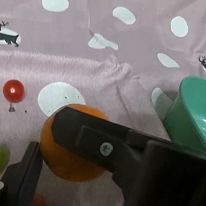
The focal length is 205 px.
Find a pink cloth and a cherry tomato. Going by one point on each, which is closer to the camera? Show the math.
Pink cloth: at (47, 64), depth ≈ 28.5 cm
Cherry tomato: at (13, 90), depth ≈ 23.4 cm
Compare the depths: 23.4 < 28.5
Answer: cherry tomato
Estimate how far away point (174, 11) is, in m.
0.56
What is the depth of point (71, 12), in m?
0.45
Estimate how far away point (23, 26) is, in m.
0.37
